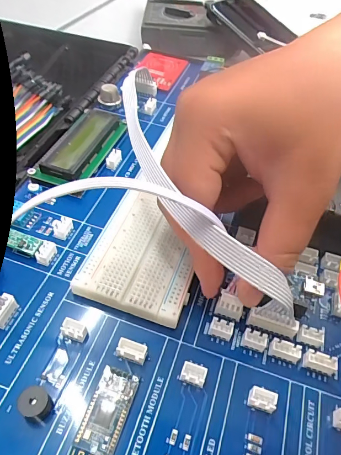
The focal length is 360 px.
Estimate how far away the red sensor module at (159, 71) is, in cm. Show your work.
Opposite edges: (144, 56), (177, 80)
Real size ≈ 3.7 cm
Apparent size = √((177 - 144)² + (80 - 56)²) = 41 px
Distance = focal length · real size / apparent size = 360 · 3.7 / 41 = 32.5 cm
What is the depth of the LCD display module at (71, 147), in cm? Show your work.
Opposite edges: (116, 114), (50, 185)
Real size ≈ 6.6 cm
Apparent size = √((116 - 50)² + (185 - 114)²) = 97 px
Distance = focal length · real size / apparent size = 360 · 6.6 / 97 = 24.5 cm
